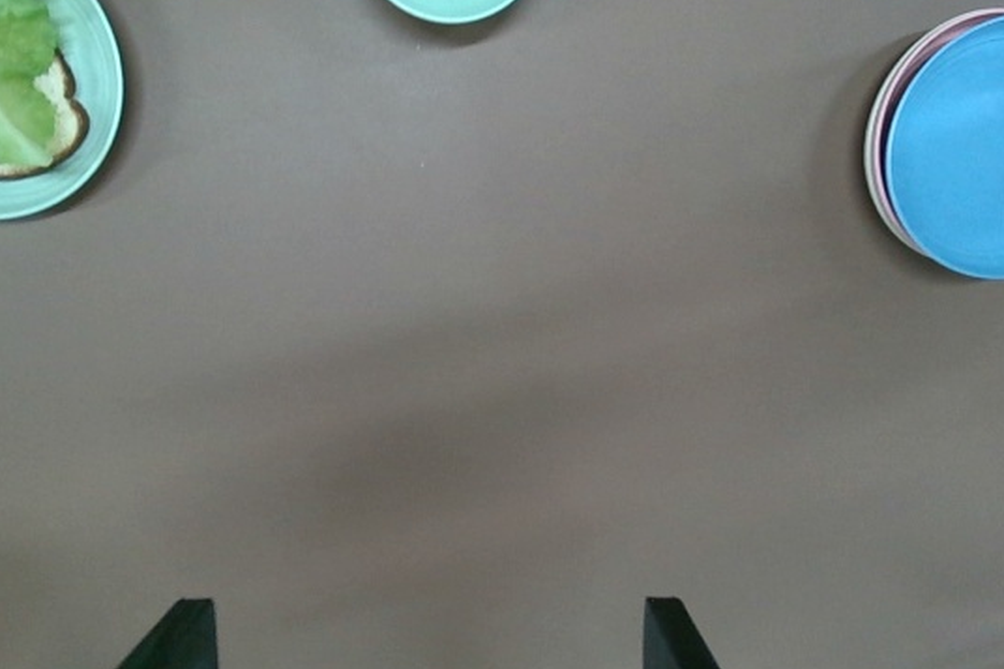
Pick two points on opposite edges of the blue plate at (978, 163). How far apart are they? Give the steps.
True span ≈ 19.6 cm
Edge pixels: (978, 27), (978, 276)
Span in pixels = 276 - 27 = 249 px
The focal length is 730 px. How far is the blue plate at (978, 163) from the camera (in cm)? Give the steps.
Depth = focal length × true span / span in pixels = 730 × 19.6 / 249 = 57.5 cm
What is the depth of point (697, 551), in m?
0.651
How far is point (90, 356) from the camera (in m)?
0.562
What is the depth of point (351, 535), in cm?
61.4
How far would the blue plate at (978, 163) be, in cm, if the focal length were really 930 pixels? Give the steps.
Depth = focal length × true span / span in pixels = 930 × 19.6 / 249 = 73.2 cm
